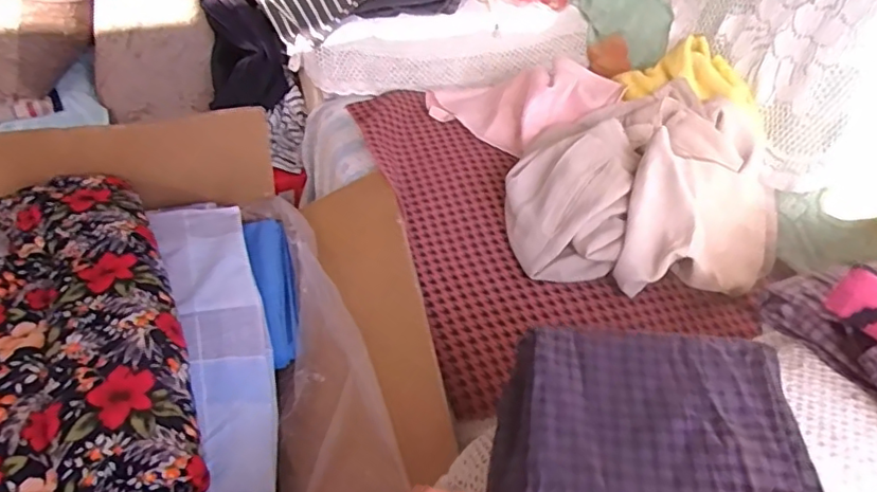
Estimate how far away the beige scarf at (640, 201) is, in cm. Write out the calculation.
Edge pixels: (505, 192), (775, 192)
Physical size ~ 33.9 cm
Size in the image = 775 - 505 = 270 px
Focal length ~ 610 px
Distance = focal length * physical size / size in the image = 610 * 33.9 / 270 = 76.6 cm
